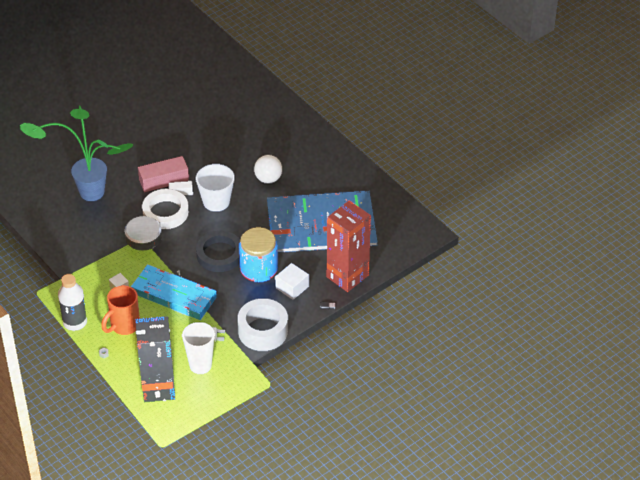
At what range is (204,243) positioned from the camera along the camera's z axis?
13.663 feet

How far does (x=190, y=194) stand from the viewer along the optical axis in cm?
430.2

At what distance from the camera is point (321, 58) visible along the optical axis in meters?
5.676

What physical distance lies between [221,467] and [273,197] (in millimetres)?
783

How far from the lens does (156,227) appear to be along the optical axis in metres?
4.180

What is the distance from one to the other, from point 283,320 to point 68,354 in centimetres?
108.6

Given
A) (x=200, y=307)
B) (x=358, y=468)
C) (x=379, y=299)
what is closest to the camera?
(x=200, y=307)

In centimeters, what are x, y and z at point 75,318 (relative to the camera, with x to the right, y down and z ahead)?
(-54.4, 17.5, 398.9)

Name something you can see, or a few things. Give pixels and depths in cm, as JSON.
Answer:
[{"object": "book", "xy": [309, 218], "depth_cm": 423.5}, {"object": "box", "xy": [174, 292], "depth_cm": 406.1}]

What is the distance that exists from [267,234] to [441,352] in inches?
38.36

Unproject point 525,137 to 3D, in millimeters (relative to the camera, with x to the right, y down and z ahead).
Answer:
(624, -311, 5441)

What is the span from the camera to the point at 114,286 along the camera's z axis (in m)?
4.069

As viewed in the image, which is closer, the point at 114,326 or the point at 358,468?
the point at 114,326

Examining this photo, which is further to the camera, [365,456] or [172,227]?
[365,456]

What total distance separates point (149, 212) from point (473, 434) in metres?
1.095

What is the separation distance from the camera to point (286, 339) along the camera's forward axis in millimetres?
4004

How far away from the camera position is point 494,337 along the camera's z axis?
4.918 metres

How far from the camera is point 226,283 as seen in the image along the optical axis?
4.114 meters
